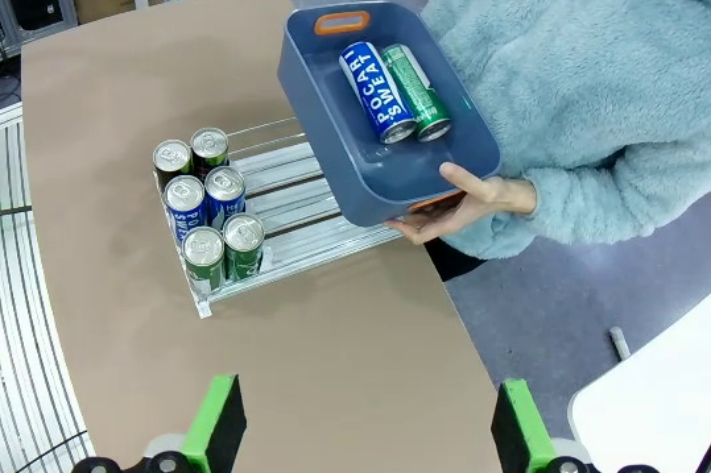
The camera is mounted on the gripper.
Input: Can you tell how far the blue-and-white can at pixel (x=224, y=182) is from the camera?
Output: 58.9 centimetres
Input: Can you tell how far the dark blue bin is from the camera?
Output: 58.0 centimetres
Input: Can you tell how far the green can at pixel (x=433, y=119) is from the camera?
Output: 57.2 centimetres
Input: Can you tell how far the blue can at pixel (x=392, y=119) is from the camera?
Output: 55.7 centimetres
